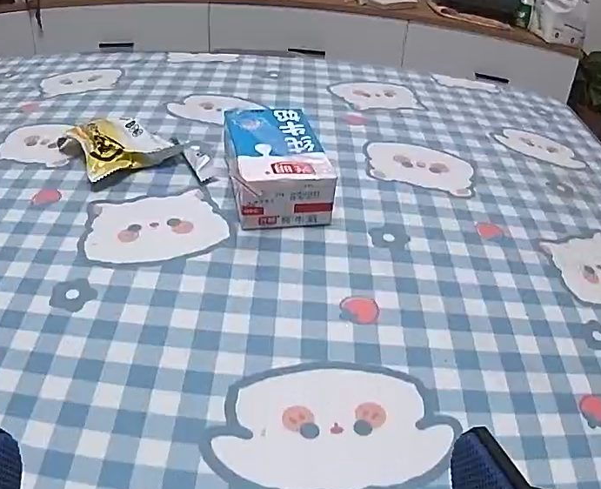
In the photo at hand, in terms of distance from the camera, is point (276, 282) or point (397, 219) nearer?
point (276, 282)

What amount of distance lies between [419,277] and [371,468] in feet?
0.476

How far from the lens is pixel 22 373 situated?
0.836ft

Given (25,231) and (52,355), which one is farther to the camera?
(25,231)

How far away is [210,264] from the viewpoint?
0.338 m

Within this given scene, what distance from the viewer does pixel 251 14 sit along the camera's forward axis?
4.725 ft

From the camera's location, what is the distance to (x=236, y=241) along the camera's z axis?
1.177 feet

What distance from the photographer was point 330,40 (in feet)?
4.875

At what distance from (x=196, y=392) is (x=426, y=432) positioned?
0.389ft

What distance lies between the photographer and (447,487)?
23.0 cm

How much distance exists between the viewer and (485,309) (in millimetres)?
330

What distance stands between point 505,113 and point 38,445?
1.931 ft

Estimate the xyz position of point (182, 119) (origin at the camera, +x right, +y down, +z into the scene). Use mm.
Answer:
(-112, -121, 499)

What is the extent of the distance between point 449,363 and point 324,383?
0.075 m

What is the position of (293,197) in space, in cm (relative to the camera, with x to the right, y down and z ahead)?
(-0.4, -3.2, 36.1)

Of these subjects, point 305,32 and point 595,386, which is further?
point 305,32

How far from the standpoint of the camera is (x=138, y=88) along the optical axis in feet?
1.836
